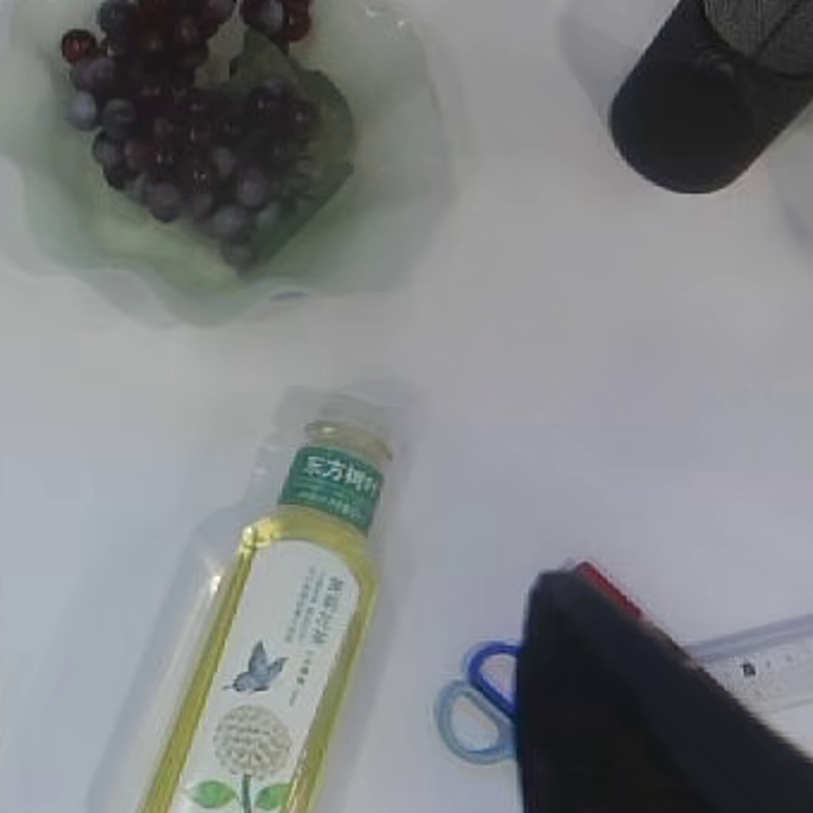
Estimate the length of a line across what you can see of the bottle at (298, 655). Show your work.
Actual size ≈ 5.8 cm
Opposite edges: (209, 624), (351, 674)
Size in the image = √((351 - 209)² + (674 - 624)²) = 151 px
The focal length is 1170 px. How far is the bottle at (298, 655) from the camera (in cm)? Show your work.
Depth = focal length × actual size / size in the image = 1170 × 5.8 / 151 = 44.9 cm
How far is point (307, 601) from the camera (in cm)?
45.8
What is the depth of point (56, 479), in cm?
53.1
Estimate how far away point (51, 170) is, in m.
0.554
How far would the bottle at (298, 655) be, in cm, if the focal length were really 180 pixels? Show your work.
Depth = focal length × actual size / size in the image = 180 × 5.8 / 151 = 6.9 cm
